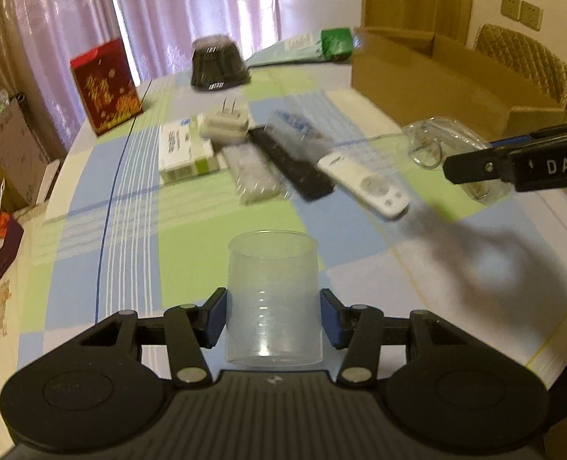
What's the 3D distance the surface at (481, 102) to the surface at (512, 282)? Roughly is fine. Don't use digits.
Answer:
one hundred ninety-four millimetres
For this photo, is the surface at (221, 201) or the surface at (257, 42) closer to the camera?
Answer:
the surface at (221, 201)
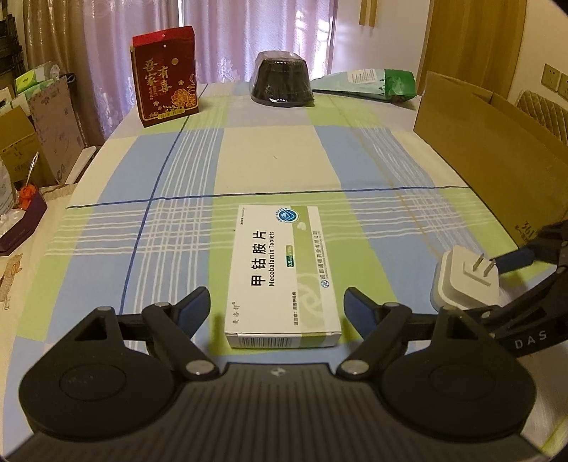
What's the 3D distance the surface at (360, 177) to the surface at (63, 329)? Roughly is fine. Don't use digits.
Answer:
three hundred fifty-two millimetres
For this photo, is the surface at (272, 45) or the surface at (96, 194) closer to the camera?
Answer:
the surface at (96, 194)
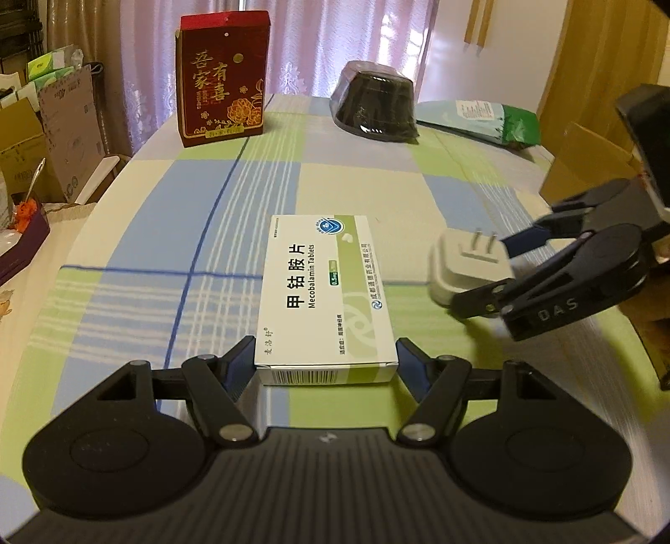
What's the 3D distance the surface at (280, 448) to the surface at (316, 252)? Roughly is fine. Don't use digits.
Answer:
one hundred thirty-nine millimetres
For this photo, is the surface at (316, 252) or the surface at (349, 183) closer to the camera?
Answer:
the surface at (316, 252)
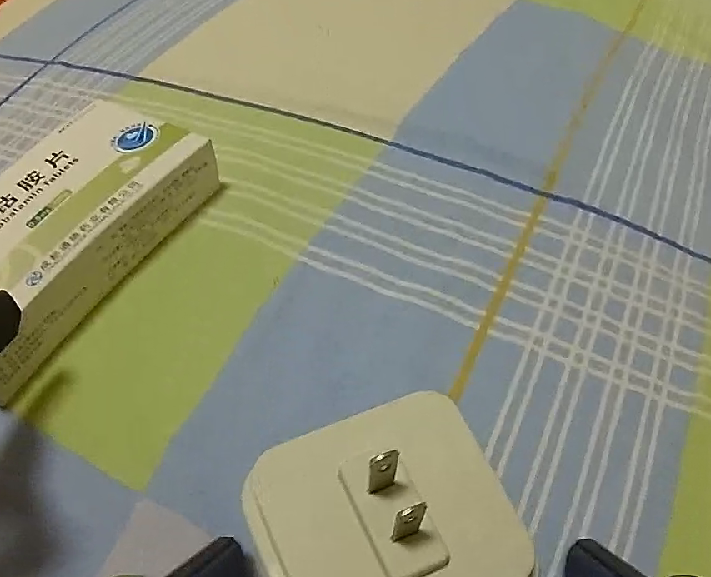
What's the 3D distance the surface at (226, 188) to the surface at (399, 49)? Roughly is fine. Don't use digits.
Answer:
one hundred twenty-eight millimetres
For this photo, is the surface at (226, 188) or the surface at (399, 49) closer to the camera?
Answer:
the surface at (226, 188)
